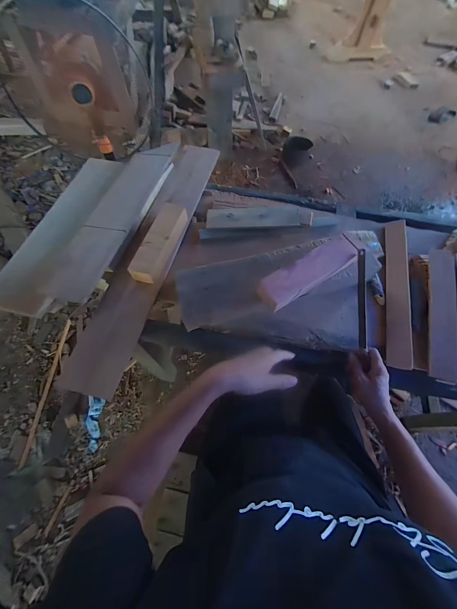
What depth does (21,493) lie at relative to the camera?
1.073 metres

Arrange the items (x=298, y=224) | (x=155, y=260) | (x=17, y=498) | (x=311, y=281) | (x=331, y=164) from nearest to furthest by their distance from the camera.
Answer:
(x=311, y=281) < (x=155, y=260) < (x=298, y=224) < (x=17, y=498) < (x=331, y=164)

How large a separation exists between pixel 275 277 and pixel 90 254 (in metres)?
0.455

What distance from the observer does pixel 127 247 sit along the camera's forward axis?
0.651 metres

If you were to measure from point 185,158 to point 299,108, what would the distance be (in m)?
2.001

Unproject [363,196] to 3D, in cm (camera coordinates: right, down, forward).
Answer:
(96.0, -77.1, 178.5)

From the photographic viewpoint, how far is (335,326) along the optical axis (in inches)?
22.96

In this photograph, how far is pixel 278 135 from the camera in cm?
199.3

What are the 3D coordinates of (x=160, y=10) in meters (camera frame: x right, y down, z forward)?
(-0.338, -1.472, 1.250)

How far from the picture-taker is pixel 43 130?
1.850 meters

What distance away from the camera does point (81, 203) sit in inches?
27.30

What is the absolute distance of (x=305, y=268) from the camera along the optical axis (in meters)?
0.511

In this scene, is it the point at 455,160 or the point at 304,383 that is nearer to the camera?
the point at 304,383

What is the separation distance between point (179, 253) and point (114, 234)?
17.1 centimetres

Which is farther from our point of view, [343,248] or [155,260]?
[155,260]

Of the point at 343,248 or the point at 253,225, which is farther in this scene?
the point at 253,225

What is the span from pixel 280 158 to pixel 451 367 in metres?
1.785

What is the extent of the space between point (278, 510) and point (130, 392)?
1.076m

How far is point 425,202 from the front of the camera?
5.785 ft

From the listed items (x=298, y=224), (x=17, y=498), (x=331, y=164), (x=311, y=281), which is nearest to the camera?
(x=311, y=281)

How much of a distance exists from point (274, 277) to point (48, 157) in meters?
2.163

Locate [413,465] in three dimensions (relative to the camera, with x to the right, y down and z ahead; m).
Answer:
(0.293, 0.254, 0.411)

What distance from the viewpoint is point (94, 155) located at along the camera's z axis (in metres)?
1.208
